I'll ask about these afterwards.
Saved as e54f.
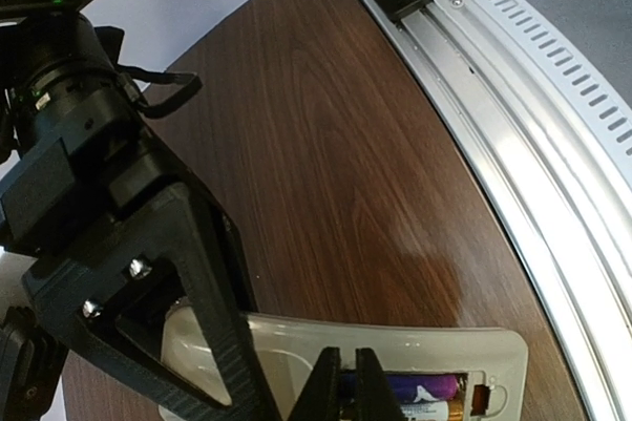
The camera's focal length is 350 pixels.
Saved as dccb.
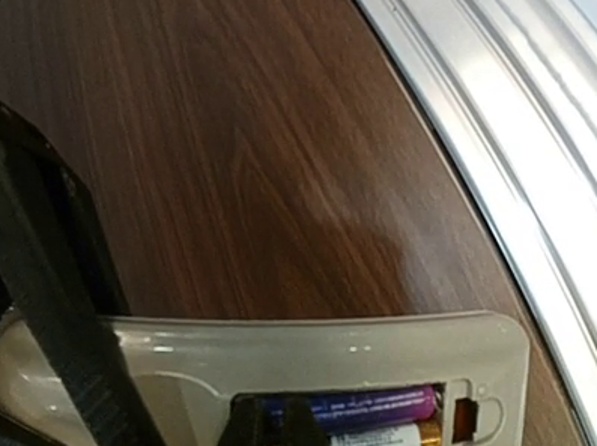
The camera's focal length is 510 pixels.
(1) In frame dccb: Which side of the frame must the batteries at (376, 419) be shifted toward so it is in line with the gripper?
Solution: left
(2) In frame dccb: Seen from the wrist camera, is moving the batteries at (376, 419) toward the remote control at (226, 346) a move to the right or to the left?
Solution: left
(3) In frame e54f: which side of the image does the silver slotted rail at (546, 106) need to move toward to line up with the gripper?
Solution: left
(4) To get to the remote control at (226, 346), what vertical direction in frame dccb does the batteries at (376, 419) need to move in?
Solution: up
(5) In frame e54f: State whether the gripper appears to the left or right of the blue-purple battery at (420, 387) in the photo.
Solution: left
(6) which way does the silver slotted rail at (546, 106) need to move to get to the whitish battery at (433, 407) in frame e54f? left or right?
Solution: left
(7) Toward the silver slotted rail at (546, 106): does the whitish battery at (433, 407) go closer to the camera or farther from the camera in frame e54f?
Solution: farther
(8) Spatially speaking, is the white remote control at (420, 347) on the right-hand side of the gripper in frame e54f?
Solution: yes
